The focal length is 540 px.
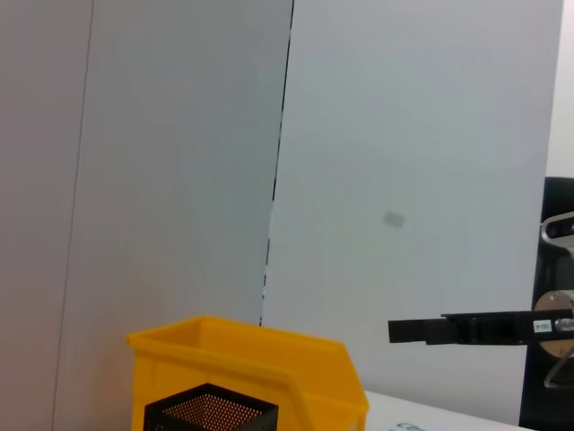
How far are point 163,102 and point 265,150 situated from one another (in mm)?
256

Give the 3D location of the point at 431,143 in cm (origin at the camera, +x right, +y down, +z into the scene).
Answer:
(22.7, -11.1, 82.3)

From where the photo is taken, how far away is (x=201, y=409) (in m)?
0.439

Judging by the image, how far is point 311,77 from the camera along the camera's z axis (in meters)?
0.890

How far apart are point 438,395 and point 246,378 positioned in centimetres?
44.1

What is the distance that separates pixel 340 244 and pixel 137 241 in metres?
0.355

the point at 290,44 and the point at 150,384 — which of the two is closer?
the point at 150,384

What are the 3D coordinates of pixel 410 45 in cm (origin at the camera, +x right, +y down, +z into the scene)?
(19.7, -26.2, 83.8)

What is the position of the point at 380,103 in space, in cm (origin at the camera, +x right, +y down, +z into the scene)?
(15.5, -17.7, 85.1)

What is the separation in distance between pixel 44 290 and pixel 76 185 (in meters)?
0.105

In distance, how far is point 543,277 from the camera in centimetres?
210.2

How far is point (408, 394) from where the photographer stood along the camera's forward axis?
2.737 ft

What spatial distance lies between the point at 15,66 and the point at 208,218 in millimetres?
330

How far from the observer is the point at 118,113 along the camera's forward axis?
1.916 ft

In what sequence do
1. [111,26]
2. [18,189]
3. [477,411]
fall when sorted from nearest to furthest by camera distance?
[18,189]
[111,26]
[477,411]

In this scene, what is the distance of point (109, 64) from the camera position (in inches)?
22.28

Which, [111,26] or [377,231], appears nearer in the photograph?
[111,26]

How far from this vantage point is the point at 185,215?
27.59 inches

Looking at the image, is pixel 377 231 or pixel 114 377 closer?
pixel 114 377

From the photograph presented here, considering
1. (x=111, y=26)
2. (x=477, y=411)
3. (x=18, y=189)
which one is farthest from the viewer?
(x=477, y=411)

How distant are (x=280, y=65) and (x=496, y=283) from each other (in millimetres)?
471

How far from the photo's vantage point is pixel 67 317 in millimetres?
548

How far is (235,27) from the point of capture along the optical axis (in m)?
0.765
